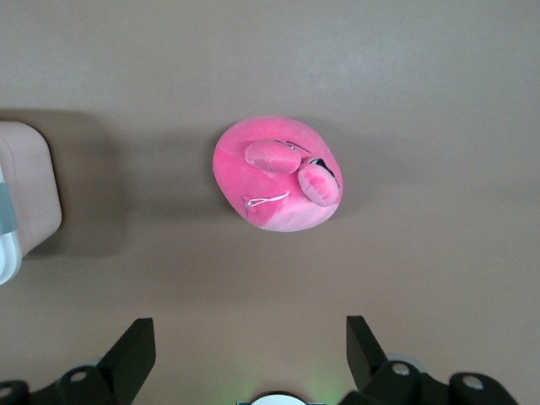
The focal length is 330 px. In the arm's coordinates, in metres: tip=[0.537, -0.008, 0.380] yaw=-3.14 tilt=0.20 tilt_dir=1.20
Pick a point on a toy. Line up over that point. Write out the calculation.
Toy: at (278, 173)
Where the gripper would land: (274, 196)
Gap right in the picture ≈ 0.004 m
Gap up in the picture ≈ 0.033 m
Picture right, in the arm's axes = (cos(yaw), sin(yaw)) = (cos(-3.14), sin(-3.14)) = (-1.000, -0.002)
Picture up, in the arm's axes = (-sin(yaw), cos(yaw)) = (0.002, -1.000)
Move = gap right * picture right + gap up * picture up = 0.004 * (-1.000, -0.002) + 0.033 * (0.002, -1.000) = (-0.004, -0.033) m
Target = tip + move = (0.537, -0.008) + (-0.004, -0.033) = (0.533, -0.041) m
Length of the move = sqrt((-0.004)^2 + (-0.033)^2) = 0.033 m
Lined up before moving (within 0.02 m)? 0.033 >= 0.02, so no
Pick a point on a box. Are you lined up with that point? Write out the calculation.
Box: at (27, 198)
Where the gripper would land: (274, 196)
Gap right in the picture ≈ -0.331 m
Gap up in the picture ≈ -0.011 m
Picture right, in the arm's axes = (cos(yaw), sin(yaw)) = (cos(-3.14), sin(-3.14)) = (-1.000, -0.002)
Picture up, in the arm's axes = (-sin(yaw), cos(yaw)) = (0.002, -1.000)
Move = gap right * picture right + gap up * picture up = -0.331 * (-1.000, -0.002) + (-0.011) * (0.002, -1.000) = (0.331, 0.012) m
Target = tip + move = (0.537, -0.008) + (0.331, 0.012) = (0.868, 0.004) m
Length of the move = sqrt(0.331^2 + 0.012^2) = 0.331 m
Lined up (within 0.02 m)? 0.331 >= 0.02, so no
